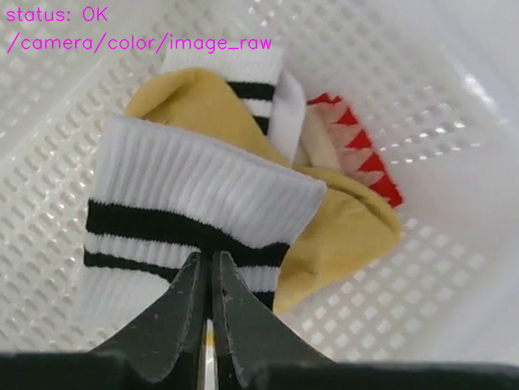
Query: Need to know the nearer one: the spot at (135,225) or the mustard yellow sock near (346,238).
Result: the spot at (135,225)
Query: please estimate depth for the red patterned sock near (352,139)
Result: ~28.0 centimetres
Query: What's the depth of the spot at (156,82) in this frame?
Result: ~24.4 centimetres
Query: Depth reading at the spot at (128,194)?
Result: ~15.2 centimetres
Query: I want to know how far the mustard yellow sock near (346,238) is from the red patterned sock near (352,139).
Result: ~5.7 centimetres
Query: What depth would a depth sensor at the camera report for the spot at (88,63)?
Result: ~28.6 centimetres
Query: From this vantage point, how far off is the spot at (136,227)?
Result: ~15.4 centimetres
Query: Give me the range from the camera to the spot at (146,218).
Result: ~15.4 centimetres
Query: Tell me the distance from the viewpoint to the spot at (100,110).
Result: ~29.2 centimetres
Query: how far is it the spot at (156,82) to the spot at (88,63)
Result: ~6.9 centimetres
